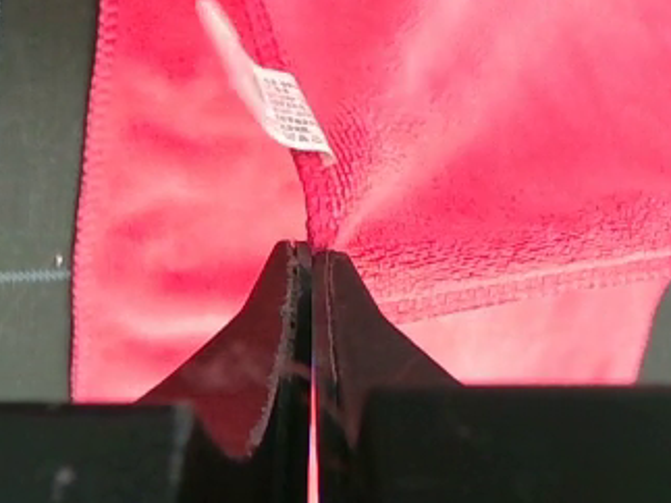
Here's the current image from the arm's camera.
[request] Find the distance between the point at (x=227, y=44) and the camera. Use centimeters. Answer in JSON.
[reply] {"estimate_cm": 26}
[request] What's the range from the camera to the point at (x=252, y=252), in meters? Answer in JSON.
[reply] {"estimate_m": 0.30}
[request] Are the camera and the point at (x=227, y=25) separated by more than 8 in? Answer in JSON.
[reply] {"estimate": true}
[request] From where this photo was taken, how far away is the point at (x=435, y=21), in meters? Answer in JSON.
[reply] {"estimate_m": 0.26}
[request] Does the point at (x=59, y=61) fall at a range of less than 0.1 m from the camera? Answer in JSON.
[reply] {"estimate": false}
